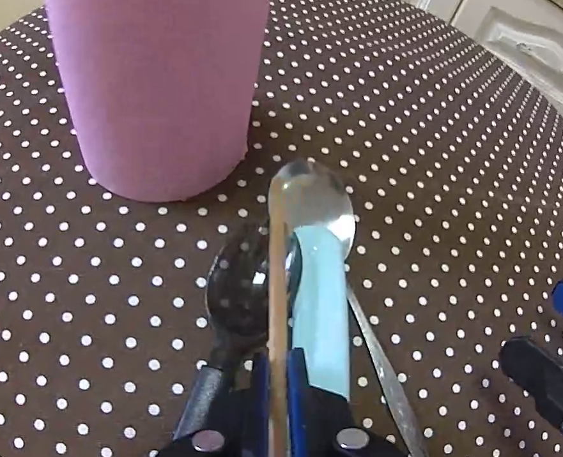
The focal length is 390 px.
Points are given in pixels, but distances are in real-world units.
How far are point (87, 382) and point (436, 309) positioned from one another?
5.74 inches

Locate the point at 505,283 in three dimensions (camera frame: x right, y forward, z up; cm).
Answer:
(11.6, 17.9, -2.6)

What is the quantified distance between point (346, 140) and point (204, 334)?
0.416ft

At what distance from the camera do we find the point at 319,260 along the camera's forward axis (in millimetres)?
154

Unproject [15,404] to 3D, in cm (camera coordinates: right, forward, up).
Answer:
(-9.6, 10.7, -6.1)

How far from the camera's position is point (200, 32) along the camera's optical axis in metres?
0.102

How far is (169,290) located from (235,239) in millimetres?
34

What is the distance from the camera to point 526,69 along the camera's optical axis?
1.971ft

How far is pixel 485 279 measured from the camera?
178 mm

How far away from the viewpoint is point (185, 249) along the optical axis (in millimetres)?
154

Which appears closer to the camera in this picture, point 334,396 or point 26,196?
point 334,396

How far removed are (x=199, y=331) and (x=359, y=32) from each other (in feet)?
0.852

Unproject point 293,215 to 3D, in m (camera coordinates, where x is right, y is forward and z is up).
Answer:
(0.005, 0.160, 0.005)

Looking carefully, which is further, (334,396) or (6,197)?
(6,197)

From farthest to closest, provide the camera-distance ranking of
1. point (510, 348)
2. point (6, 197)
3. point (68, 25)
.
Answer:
1. point (6, 197)
2. point (510, 348)
3. point (68, 25)

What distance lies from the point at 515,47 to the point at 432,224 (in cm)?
62.1

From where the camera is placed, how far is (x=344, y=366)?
13.3 centimetres

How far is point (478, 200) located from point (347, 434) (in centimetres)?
17.3

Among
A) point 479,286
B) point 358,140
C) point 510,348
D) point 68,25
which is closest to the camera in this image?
point 68,25

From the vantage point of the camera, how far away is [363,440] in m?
0.075

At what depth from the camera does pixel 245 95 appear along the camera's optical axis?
0.146 m

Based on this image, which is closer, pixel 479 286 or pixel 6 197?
pixel 6 197

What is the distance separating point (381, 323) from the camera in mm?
154
